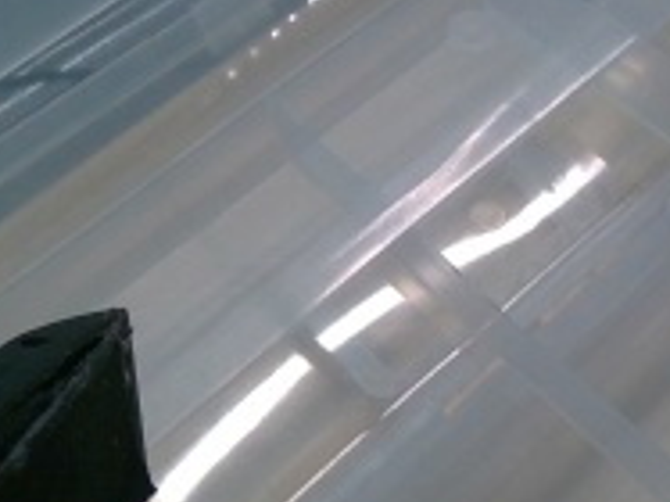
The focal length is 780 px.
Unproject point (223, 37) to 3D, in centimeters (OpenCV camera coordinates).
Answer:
(-5.4, -10.7, 41.0)

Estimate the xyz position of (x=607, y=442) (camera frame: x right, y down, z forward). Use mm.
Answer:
(105, 74, 286)

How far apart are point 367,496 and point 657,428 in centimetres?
11.5

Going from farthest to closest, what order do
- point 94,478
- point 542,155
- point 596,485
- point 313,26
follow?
point 313,26, point 542,155, point 596,485, point 94,478

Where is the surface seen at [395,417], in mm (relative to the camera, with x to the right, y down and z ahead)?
(25, 66, 307)

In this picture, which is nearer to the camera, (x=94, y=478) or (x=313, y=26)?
(x=94, y=478)

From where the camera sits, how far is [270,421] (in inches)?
12.40

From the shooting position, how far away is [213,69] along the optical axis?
410 millimetres

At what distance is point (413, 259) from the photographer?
13.42 inches

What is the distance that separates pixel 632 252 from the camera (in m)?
0.323

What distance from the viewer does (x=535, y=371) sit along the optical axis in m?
0.306

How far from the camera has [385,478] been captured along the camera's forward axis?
295 millimetres

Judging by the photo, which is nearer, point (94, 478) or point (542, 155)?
point (94, 478)

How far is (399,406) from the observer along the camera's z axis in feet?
1.013

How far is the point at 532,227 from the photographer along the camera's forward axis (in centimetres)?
33.9

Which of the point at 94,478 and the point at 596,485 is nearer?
the point at 94,478

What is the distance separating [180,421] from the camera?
1.054 feet

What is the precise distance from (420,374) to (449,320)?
1.05 inches

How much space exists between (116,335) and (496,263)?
0.262 metres

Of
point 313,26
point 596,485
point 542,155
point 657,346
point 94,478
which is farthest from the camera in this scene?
point 313,26

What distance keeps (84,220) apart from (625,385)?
0.821ft

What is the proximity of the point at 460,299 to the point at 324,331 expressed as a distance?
59 mm
